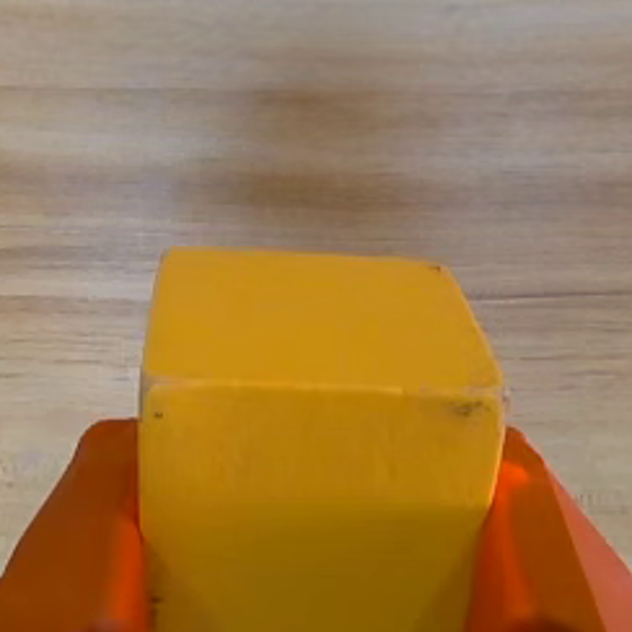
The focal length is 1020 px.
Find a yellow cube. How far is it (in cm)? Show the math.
Position in the image: (319, 395)
Edges: (140, 458), (492, 474)
Span in pixels = sqrt((492 - 140)^2 + (474 - 458)^2) = 352 px
Real span: about 4.0 cm
Depth = focal length * real span / span in pixels = 1020 * 4.0 / 352 = 11.6 cm
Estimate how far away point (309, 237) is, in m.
0.220
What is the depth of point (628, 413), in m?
0.232
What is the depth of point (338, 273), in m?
0.136
